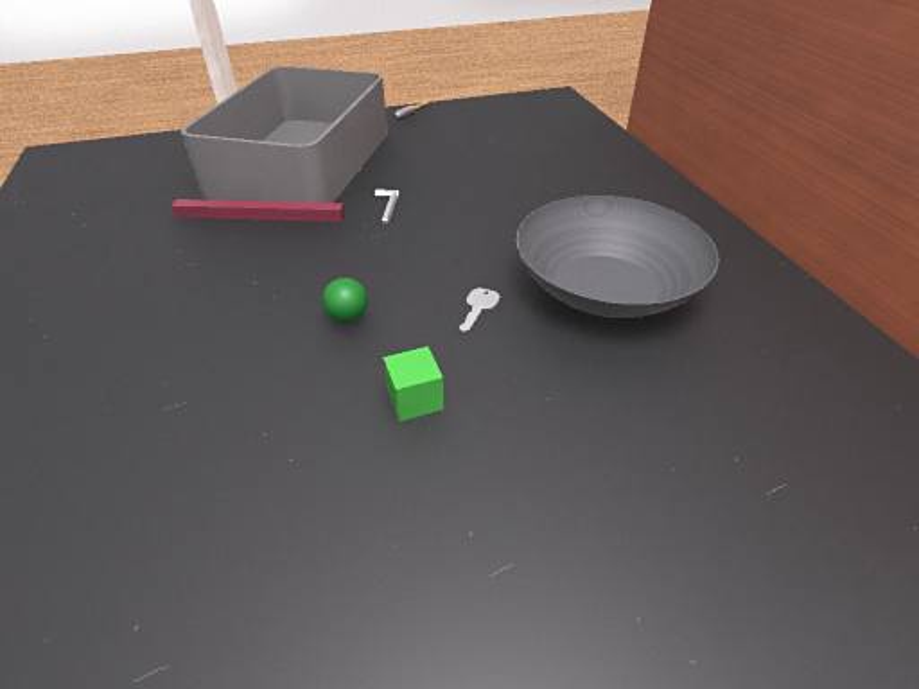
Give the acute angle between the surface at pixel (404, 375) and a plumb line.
89 degrees
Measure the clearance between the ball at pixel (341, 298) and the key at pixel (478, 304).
7.4 centimeters
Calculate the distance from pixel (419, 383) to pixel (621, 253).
24.9 centimeters
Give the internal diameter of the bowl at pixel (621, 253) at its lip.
15.4 centimeters
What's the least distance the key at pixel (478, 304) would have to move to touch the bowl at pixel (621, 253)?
3.3 centimeters
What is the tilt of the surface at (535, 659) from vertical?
90 degrees
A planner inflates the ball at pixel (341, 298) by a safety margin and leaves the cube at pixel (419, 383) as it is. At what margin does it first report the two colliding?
7.0 centimeters
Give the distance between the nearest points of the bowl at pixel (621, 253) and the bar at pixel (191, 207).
18.8 centimeters
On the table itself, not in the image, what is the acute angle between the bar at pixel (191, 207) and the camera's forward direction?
86 degrees
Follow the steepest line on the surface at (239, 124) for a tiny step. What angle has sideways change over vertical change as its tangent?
0 degrees
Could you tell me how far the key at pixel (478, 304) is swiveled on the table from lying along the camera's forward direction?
23 degrees
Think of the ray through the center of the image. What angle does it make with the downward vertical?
47 degrees
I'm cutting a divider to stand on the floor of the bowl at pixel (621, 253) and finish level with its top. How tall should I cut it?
4.0 centimeters
